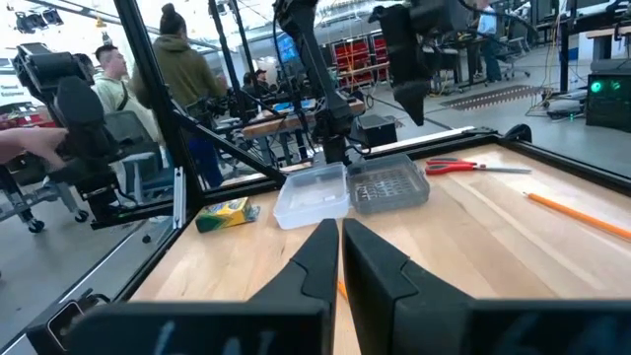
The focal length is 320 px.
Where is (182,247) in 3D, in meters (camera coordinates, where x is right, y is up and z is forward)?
(-0.252, -0.129, 0.593)

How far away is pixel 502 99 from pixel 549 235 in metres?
4.18

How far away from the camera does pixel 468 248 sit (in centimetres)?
39.5

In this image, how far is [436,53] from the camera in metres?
0.54

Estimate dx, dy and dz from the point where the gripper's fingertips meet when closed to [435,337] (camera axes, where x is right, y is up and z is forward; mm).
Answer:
(8, -6, -60)

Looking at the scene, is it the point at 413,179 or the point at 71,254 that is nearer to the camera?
the point at 413,179

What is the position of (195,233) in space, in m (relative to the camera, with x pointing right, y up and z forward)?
(-0.246, -0.111, 0.641)

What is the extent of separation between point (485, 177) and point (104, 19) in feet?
16.25

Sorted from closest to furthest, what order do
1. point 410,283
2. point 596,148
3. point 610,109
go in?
point 410,283 → point 596,148 → point 610,109

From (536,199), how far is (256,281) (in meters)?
0.42

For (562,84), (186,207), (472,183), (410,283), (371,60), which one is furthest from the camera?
(371,60)

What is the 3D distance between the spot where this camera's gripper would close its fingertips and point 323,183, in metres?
0.61

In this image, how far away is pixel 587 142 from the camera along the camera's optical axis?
7.807ft

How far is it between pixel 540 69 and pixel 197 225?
523.2 cm

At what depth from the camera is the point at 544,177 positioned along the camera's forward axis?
523 mm

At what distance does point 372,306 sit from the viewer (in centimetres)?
8.0

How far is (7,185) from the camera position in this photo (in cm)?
293.6

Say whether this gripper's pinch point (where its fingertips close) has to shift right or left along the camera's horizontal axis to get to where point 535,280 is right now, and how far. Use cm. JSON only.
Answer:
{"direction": "right", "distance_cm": 21.2}

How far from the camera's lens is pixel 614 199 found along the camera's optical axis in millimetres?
419

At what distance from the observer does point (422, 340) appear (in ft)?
0.17

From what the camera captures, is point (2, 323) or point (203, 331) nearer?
point (203, 331)

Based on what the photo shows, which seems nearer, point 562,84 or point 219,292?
point 219,292

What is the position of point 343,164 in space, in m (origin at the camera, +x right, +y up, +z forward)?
(0.059, 0.032, 0.723)

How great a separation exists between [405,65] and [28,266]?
3381 mm

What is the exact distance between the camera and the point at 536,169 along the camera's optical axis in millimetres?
561

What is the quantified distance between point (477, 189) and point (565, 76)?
12.410 feet

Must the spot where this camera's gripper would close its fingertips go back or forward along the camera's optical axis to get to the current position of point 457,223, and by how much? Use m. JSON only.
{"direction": "forward", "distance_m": 0.347}
